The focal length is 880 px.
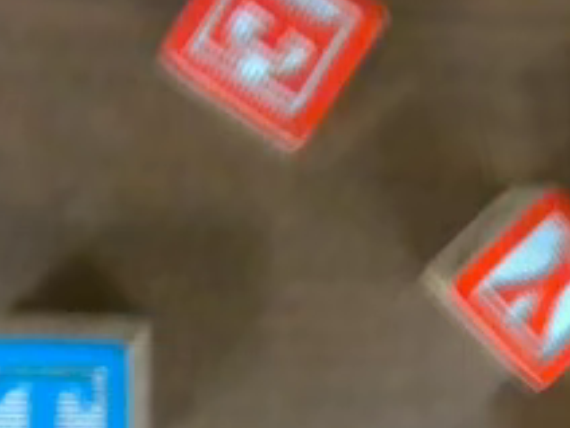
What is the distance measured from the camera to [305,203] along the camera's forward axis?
20.1cm

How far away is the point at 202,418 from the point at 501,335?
0.073 m

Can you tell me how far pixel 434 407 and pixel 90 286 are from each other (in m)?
0.081

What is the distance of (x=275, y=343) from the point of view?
0.202 meters

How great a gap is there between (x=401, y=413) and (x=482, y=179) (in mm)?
58

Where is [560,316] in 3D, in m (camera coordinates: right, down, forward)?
(0.056, 0.020, 0.171)

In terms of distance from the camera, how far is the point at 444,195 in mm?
201

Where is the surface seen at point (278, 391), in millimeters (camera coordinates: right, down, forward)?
(-1, 41, 203)

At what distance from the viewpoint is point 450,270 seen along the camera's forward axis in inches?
7.07

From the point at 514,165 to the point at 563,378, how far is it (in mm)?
53

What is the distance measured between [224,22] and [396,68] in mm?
47

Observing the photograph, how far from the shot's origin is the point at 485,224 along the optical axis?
0.186m

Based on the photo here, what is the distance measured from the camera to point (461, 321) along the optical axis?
0.202 metres

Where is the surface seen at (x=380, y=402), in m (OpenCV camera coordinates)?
(0.022, 0.044, 0.203)

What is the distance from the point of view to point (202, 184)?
20.1cm

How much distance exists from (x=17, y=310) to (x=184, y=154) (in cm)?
4.8

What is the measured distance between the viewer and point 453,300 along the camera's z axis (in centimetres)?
17.3

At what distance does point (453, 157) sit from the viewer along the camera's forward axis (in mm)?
200
